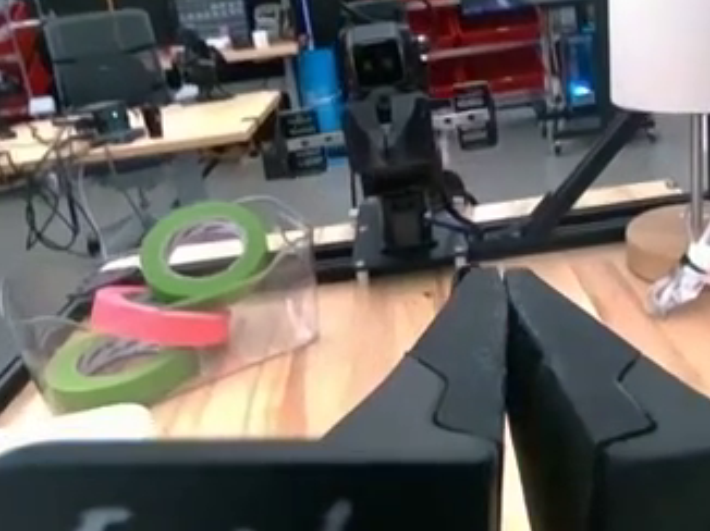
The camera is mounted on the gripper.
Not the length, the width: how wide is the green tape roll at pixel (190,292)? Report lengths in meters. 0.118 m.
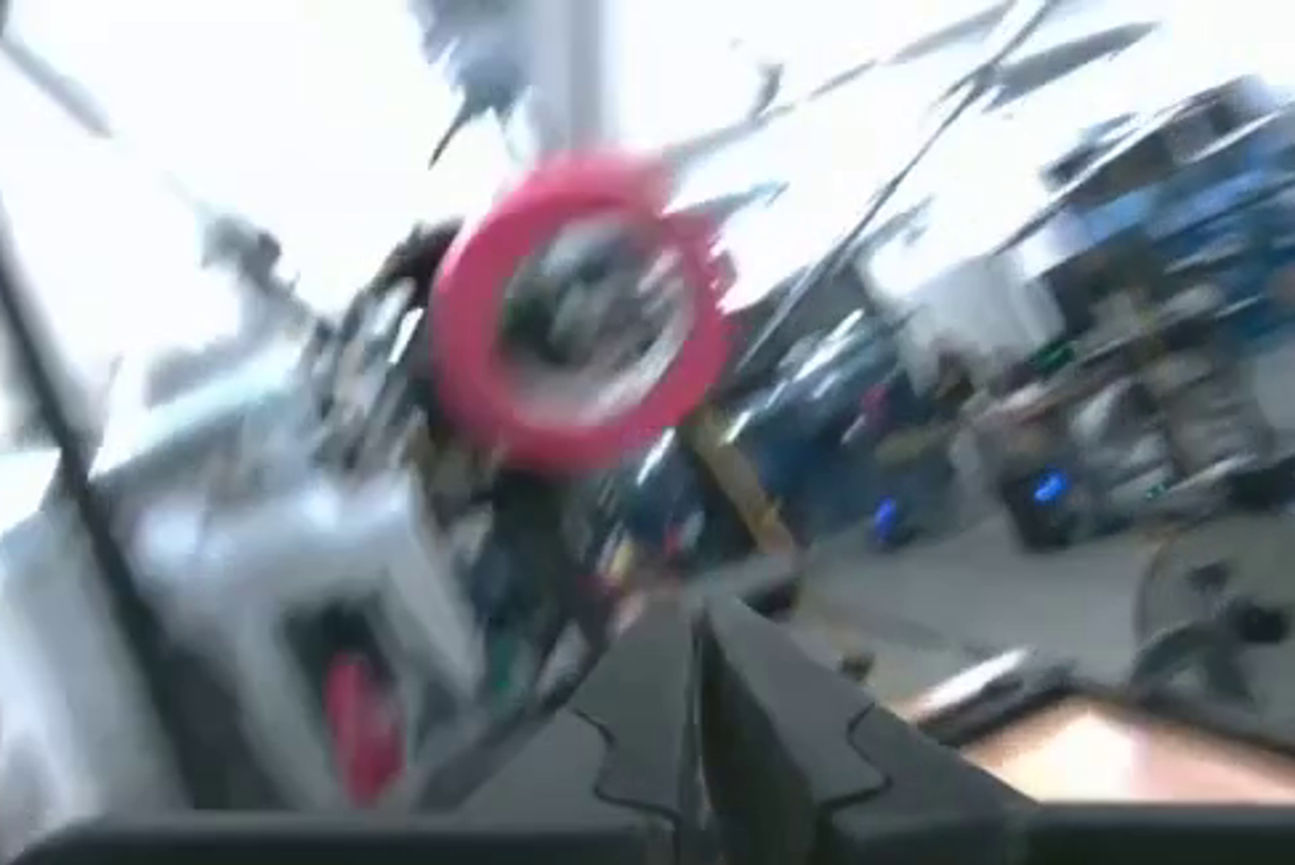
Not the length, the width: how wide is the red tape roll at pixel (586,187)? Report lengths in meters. 0.126 m.
